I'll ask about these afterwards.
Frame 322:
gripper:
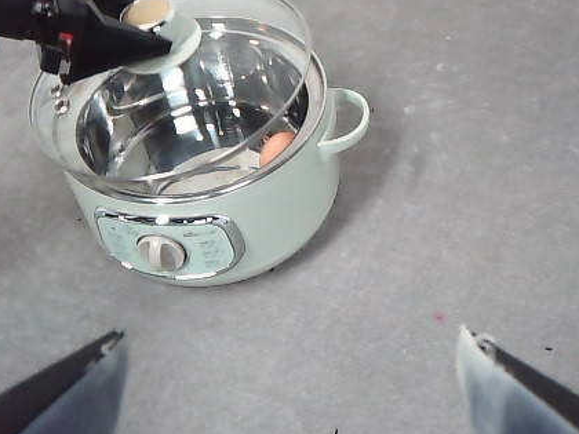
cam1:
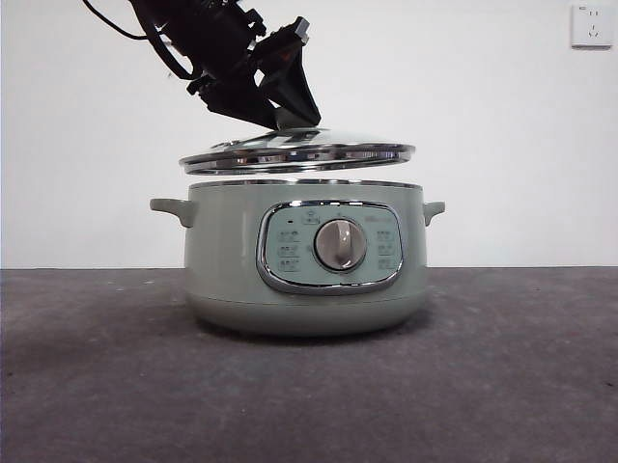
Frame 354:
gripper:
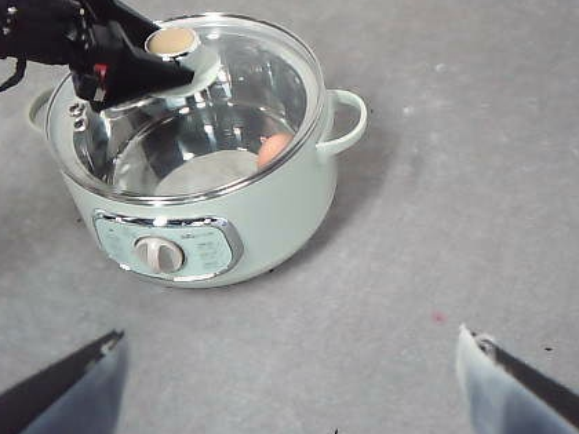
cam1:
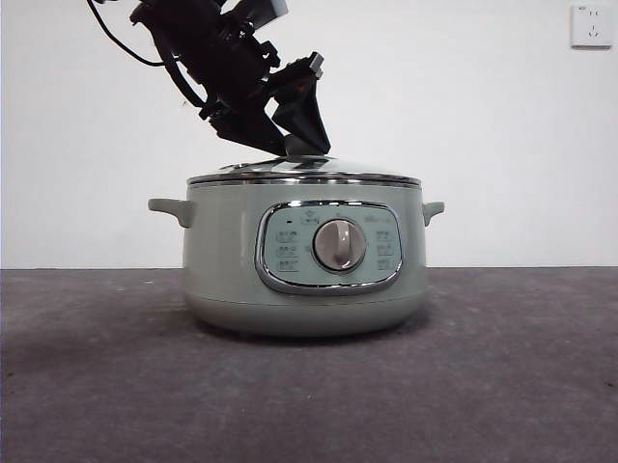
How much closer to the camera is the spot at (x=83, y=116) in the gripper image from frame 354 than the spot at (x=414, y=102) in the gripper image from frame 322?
14.3 centimetres

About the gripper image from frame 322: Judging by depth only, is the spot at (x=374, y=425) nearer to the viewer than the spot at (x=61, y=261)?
yes

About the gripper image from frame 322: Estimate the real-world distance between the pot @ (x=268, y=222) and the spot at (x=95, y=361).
about 39.8 centimetres

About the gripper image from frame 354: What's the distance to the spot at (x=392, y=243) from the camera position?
about 58.2 centimetres

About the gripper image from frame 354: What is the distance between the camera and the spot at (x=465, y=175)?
about 62.3 centimetres

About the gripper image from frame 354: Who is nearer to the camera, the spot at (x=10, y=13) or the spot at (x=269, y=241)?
the spot at (x=10, y=13)

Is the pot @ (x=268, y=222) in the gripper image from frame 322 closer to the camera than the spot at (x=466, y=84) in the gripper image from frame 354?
yes

